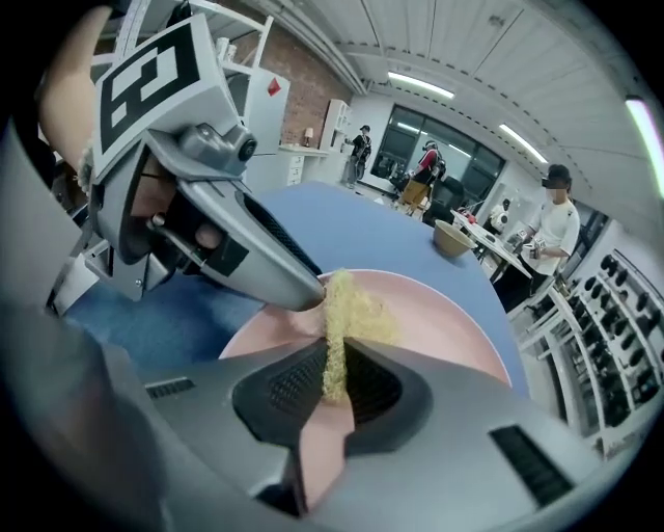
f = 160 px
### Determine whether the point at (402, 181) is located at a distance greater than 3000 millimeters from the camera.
Yes

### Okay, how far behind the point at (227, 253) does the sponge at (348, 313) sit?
Approximately 43 millimeters

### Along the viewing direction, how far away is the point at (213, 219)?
Approximately 62 millimeters

